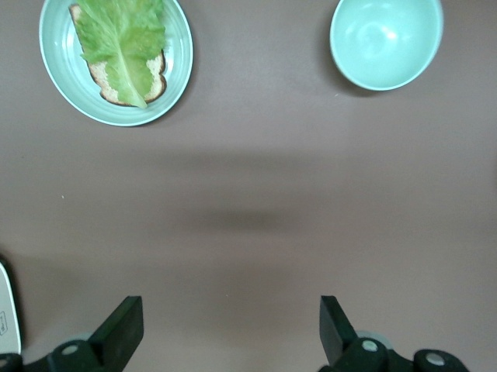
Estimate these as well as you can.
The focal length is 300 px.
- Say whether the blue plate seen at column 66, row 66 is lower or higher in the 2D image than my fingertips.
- In the 2D image, the blue plate seen at column 66, row 66 appears higher than the fingertips.
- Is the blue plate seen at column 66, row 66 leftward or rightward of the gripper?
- I'm going with left.
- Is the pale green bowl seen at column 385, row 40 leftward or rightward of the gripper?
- I'm going with right.
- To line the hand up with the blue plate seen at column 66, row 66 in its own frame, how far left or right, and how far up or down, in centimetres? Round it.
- You'd move 25 cm left and 21 cm up.
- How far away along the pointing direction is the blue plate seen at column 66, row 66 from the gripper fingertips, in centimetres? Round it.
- 27 cm forward.
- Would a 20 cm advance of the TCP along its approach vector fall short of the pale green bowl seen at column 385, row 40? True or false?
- True.
